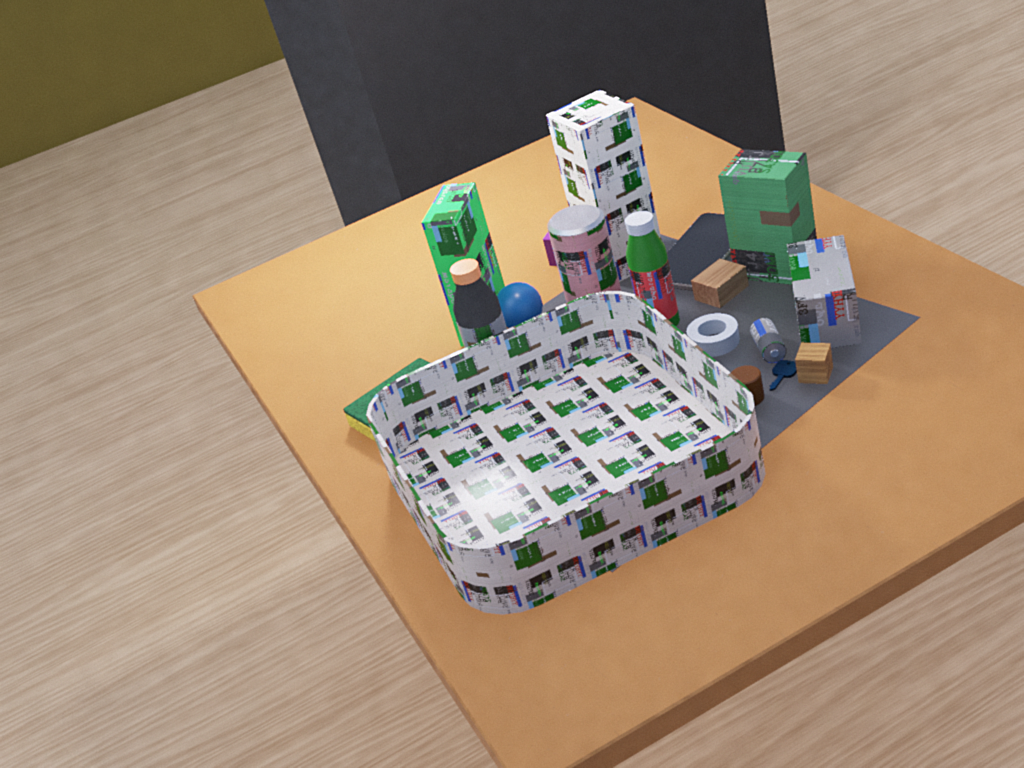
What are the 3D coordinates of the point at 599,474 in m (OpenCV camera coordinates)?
(0.087, 0.090, 1.288)

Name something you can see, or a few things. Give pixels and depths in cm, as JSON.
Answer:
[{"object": "bottle", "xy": [650, 266], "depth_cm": 141.9}, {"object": "battery", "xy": [768, 340], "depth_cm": 136.3}]

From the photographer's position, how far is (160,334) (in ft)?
10.556

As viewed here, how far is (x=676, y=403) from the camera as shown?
1.351 m

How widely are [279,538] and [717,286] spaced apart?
1251 millimetres

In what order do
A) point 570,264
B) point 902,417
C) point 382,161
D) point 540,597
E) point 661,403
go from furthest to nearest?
point 382,161
point 570,264
point 661,403
point 902,417
point 540,597

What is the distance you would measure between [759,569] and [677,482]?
0.104m

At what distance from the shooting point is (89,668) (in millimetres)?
2278

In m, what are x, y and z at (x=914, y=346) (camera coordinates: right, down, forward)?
(0.414, -0.039, 1.339)

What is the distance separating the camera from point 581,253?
146.8 centimetres

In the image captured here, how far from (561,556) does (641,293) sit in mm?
402

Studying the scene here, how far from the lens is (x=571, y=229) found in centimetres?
145.8

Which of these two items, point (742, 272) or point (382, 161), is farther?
point (382, 161)

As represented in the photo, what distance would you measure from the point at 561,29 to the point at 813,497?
1.427m

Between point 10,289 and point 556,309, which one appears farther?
point 10,289

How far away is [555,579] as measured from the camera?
3.798 feet

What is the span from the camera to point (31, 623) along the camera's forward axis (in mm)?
2418

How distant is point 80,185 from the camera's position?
416.6cm
